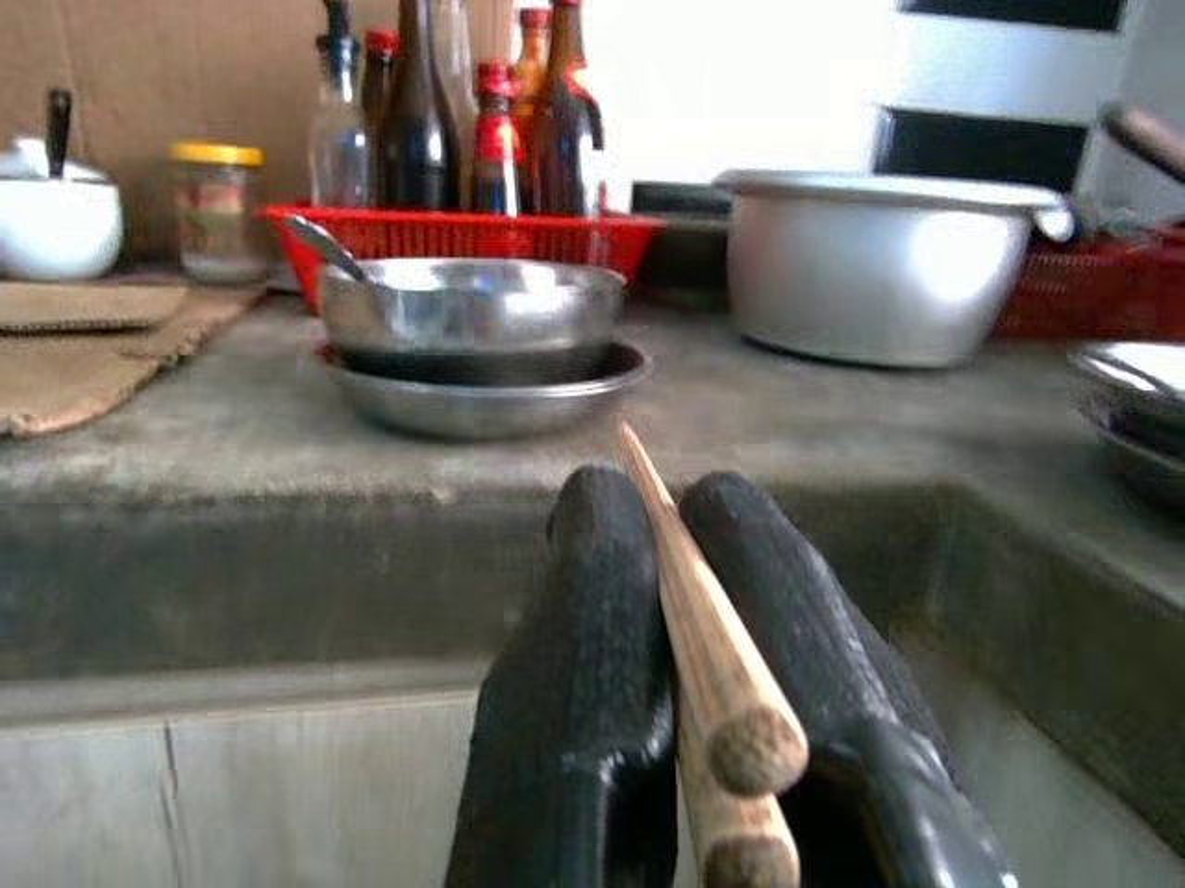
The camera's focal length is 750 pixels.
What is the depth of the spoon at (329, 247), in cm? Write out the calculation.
Real span ≈ 4.1 cm
Endpoints: (289, 215), (372, 283)
Span in the image = √((372 − 289)² + (283 − 215)²) = 107 px
Distance = focal length × real span / span in the image = 750 × 4.1 / 107 = 28.7 cm
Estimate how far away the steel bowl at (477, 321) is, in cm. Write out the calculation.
Real span ≈ 12.9 cm
Endpoints: (324, 321), (613, 321)
Span in the image = 613 − 324 = 289 px
Distance = focal length × real span / span in the image = 750 × 12.9 / 289 = 33.5 cm
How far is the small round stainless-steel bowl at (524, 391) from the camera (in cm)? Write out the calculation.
Real span ≈ 12.3 cm
Endpoints: (343, 393), (629, 390)
Span in the image = √((629 − 343)² + (393 − 390)²) = 286 px
Distance = focal length × real span / span in the image = 750 × 12.3 / 286 = 32.3 cm
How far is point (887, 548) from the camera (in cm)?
32.5
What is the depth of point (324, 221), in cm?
53.9
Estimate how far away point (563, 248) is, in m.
0.592
